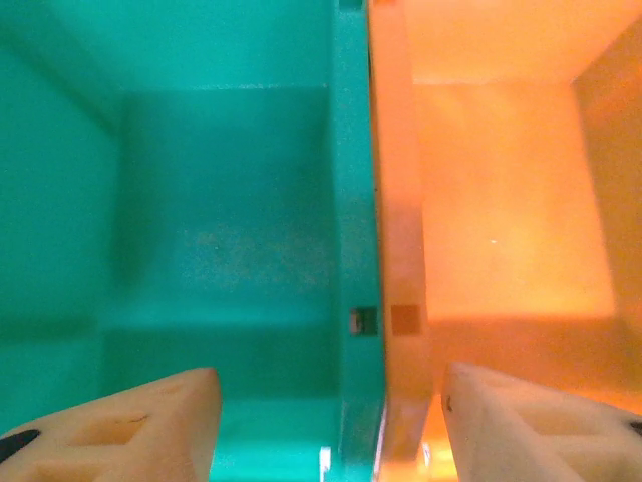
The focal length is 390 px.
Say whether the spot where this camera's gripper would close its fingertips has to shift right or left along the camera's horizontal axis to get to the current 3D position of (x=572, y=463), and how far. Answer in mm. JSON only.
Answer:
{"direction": "right", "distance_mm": 36}

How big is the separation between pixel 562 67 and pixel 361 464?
7.36 inches

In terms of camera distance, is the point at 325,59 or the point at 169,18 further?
the point at 325,59

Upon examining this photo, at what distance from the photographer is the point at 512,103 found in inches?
7.29

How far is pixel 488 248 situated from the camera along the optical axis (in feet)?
0.56

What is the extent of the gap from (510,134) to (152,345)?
0.19 metres

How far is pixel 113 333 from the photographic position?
0.17 metres

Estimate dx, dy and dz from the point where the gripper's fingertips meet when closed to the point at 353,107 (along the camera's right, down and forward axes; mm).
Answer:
(6, -70, 9)

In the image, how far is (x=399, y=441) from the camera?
0.10 meters

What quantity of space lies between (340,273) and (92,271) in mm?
118

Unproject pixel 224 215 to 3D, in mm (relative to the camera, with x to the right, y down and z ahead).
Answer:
(-45, -12, 176)

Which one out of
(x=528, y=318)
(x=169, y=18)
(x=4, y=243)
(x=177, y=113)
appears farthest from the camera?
(x=177, y=113)

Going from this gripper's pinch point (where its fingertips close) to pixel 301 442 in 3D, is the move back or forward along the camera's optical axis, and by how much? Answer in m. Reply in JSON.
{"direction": "forward", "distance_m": 0.024}

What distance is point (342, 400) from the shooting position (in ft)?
0.29

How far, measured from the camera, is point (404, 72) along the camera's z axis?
0.10 meters

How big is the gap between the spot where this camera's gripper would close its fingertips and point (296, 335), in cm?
7.2

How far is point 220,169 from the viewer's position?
0.18 m

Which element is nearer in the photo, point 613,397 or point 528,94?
point 613,397

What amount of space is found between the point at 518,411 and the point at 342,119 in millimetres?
77

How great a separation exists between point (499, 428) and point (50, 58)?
0.17 meters

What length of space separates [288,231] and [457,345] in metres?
0.09

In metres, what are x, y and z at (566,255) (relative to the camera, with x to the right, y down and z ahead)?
(0.106, 0.006, 0.169)

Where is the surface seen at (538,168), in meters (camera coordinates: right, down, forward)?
(0.098, -0.034, 0.178)

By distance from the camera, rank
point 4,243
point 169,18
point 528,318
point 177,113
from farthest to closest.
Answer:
point 177,113 > point 528,318 > point 169,18 > point 4,243

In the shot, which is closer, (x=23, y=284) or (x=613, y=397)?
(x=23, y=284)

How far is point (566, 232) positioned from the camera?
17.2 centimetres

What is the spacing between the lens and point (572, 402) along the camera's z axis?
0.07 m
